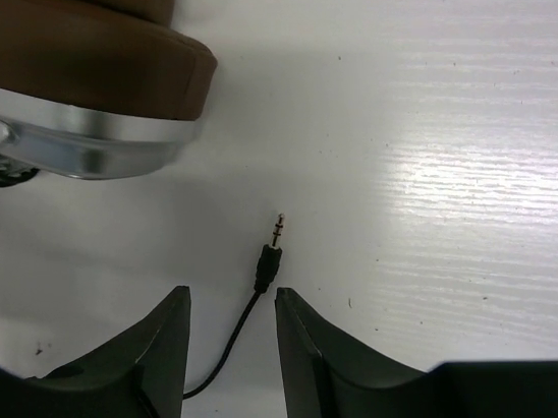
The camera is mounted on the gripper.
1. Need the left-right offset of the small jack plug seen at column 270, row 259 wrt the fingertips.
0.015 m to the right
2. do i go right to grab the brown headphones seen at column 80, row 58?
nope
3. How far ahead, along the approach direction, is the brown headphones seen at column 80, row 58 from the gripper fingers?
roughly 0.017 m
4. what is distance of the small jack plug seen at column 270, row 259 to the camera
roughly 0.163 m
